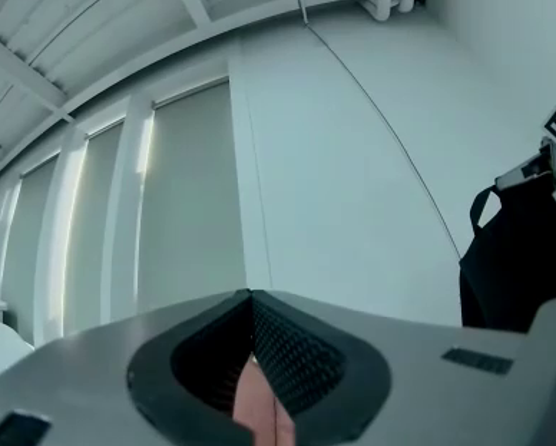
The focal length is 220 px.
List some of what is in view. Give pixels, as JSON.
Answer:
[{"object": "backpack", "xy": [522, 263]}]

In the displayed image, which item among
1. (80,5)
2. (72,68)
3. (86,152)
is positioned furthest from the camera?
(86,152)

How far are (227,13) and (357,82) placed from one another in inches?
40.13

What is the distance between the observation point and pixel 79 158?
5.145ft

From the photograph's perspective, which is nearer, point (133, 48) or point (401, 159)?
point (401, 159)

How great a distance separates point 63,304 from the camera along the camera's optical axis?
1309mm

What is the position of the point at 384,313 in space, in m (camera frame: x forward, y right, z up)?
(0.781, 0.398, -0.344)

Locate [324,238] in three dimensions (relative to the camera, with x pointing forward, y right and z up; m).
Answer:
(0.875, 0.185, -0.065)

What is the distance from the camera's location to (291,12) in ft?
3.791

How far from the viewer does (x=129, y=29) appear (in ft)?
3.292

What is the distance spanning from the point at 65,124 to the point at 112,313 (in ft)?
7.428

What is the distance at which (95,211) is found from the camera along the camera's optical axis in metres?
1.400

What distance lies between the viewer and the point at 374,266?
0.819 metres

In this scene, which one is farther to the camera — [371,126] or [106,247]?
[106,247]

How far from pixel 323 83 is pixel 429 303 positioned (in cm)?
112.4

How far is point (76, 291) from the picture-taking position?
4.256 ft

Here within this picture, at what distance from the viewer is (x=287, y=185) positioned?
948mm

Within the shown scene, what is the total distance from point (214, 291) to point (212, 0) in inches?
76.17
